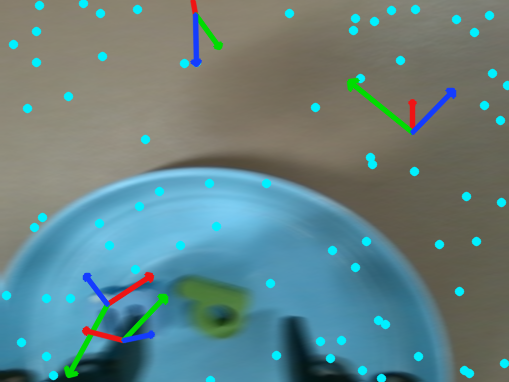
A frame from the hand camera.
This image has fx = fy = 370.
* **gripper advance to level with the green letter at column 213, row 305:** 0.6 centimeters
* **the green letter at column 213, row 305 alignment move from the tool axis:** left: 0.0 centimeters and up: 1.7 centimeters
